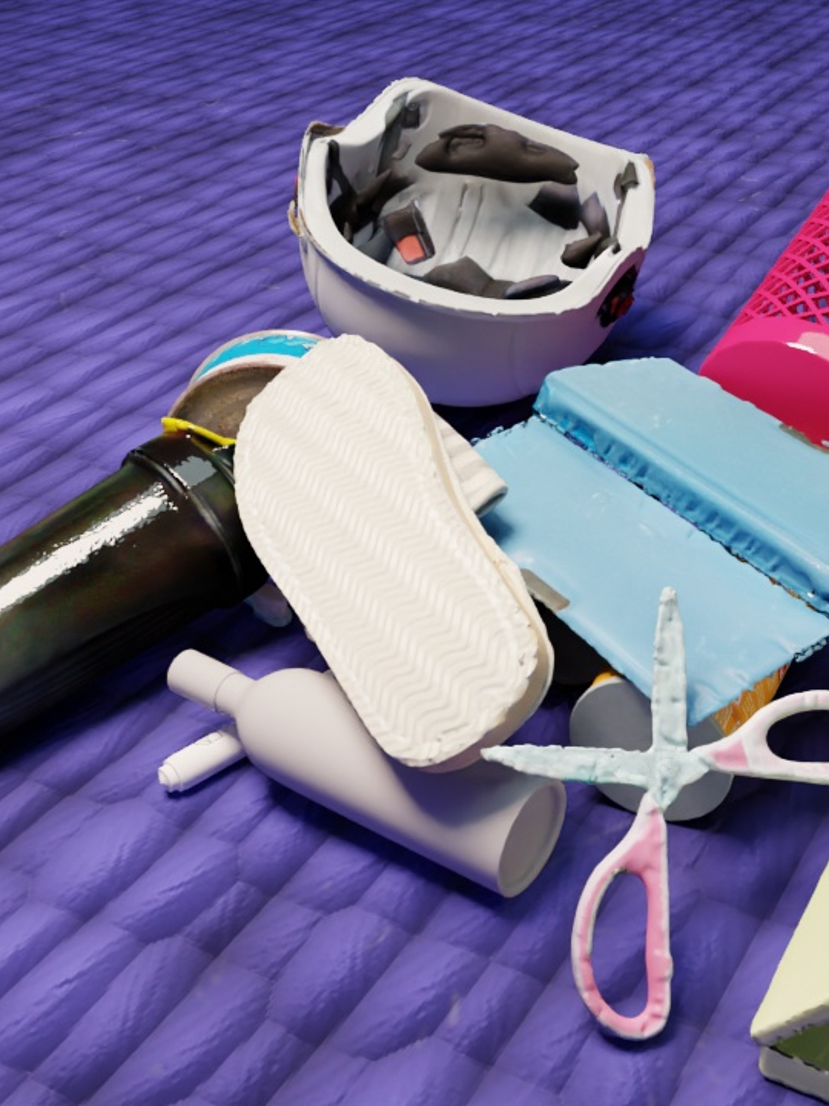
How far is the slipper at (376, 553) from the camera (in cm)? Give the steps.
Opposite edges: (282, 371), (511, 736)
True size parallel to the image plane ≈ 19.5 cm
Size in the image = √((511 − 282)² + (736 − 371)²) = 431 px
Focal length ≈ 1410 px
Distance from the camera = focal length × true size ÷ size in the image = 1410 × 19.5 ÷ 431 = 63.8 cm
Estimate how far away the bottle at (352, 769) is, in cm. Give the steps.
Opposite edges: (166, 680), (566, 805)
True size parallel to the image plane ≈ 18.4 cm
Size in the image = √((566 − 166)² + (805 − 680)²) = 419 px
Distance from the camera = focal length × true size ÷ size in the image = 1410 × 18.4 ÷ 419 = 61.9 cm
